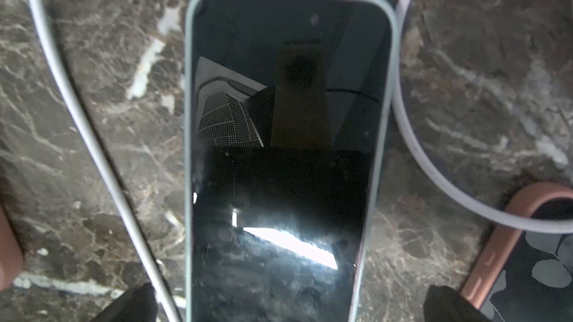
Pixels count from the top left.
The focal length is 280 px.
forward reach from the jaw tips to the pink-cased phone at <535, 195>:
1.0 inches
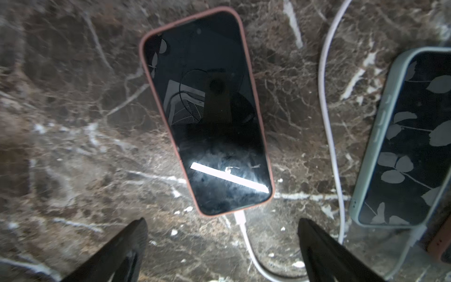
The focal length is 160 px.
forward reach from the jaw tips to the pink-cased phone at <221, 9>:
2.8 inches
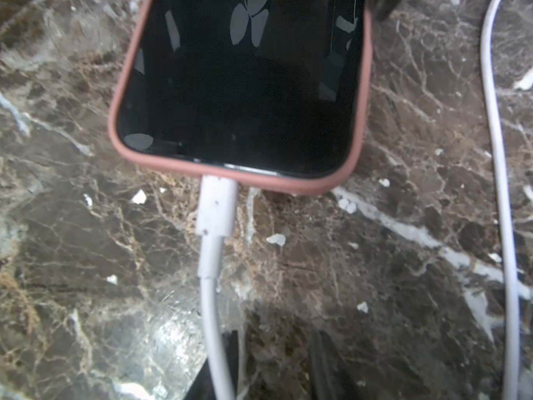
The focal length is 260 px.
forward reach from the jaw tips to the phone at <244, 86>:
1.0 inches
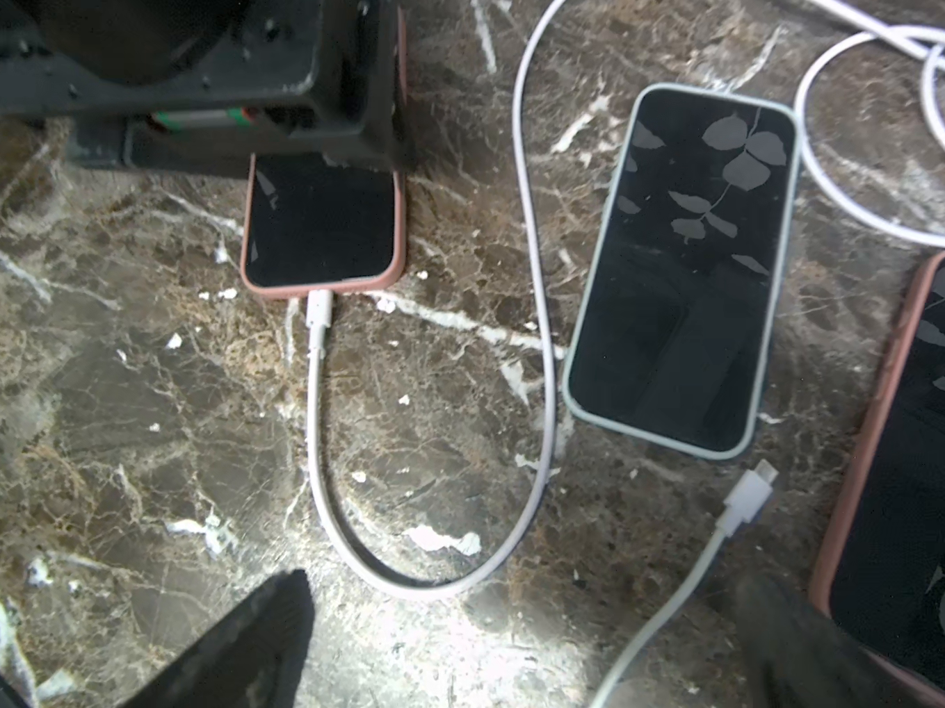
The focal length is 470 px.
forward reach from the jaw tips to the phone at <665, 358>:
3.8 inches
